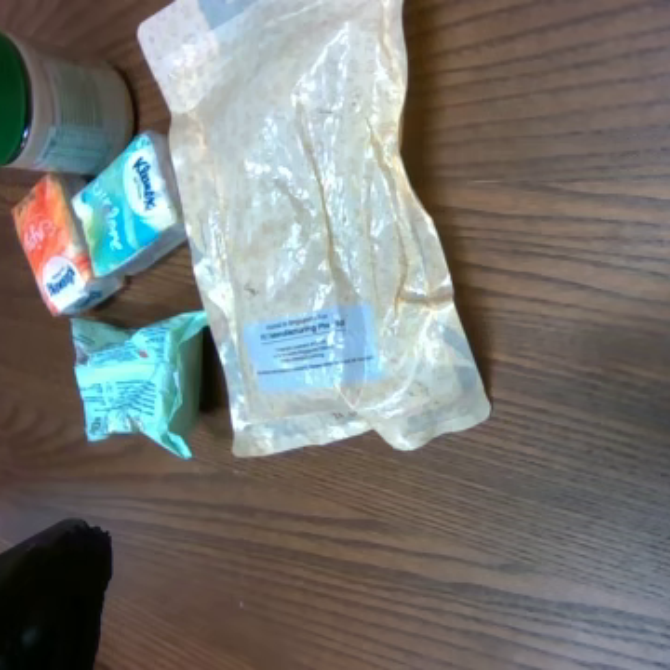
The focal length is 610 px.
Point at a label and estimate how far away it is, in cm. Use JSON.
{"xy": [313, 350], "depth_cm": 26.2}
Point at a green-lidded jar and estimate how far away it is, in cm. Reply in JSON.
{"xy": [15, 108], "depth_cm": 28.6}
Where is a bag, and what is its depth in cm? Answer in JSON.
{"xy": [280, 71], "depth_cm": 25.4}
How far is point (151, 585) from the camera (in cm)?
39.9
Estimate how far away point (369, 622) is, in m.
0.310
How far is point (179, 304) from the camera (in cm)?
34.9
